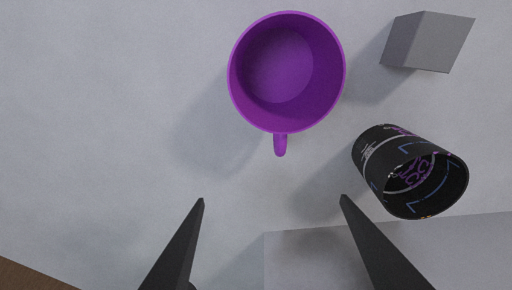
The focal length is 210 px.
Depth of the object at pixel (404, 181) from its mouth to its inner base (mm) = 75
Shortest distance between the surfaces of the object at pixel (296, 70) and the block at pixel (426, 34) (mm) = 65
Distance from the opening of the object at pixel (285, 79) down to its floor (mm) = 88
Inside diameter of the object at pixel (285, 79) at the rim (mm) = 77
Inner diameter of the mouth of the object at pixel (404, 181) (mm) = 70
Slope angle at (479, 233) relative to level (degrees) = 90
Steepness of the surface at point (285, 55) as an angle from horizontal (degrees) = 0
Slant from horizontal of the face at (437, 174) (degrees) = 88
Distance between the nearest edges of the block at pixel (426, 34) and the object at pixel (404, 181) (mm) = 59
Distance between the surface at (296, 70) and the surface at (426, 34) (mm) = 110
